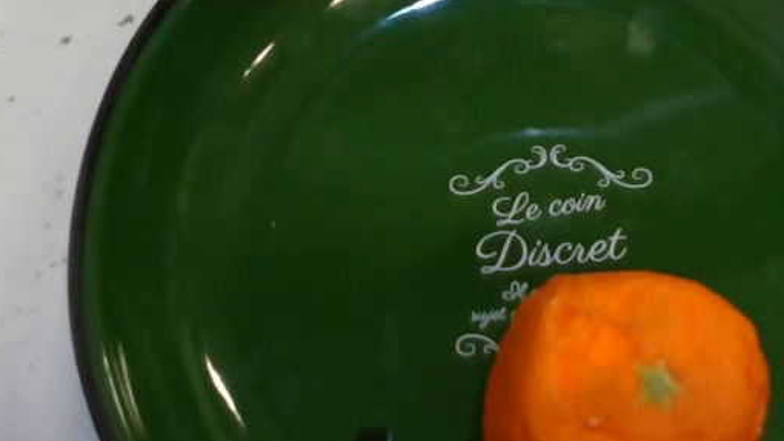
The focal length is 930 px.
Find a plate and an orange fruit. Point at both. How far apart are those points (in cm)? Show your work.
Plate: pixel (366, 126), depth ≈ 25.9 cm
Orange fruit: pixel (626, 398), depth ≈ 19.0 cm
Offset across the image ≈ 8.9 cm
Depth offset = 25.9 − 19.0 = 6.9 cm
Total distance = √(offset across the image² + depth offset²) = √(8.9² + 6.9²) = 11.3 cm
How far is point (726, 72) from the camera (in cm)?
25.9
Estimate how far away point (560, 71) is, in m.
0.26
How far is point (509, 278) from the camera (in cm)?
24.8
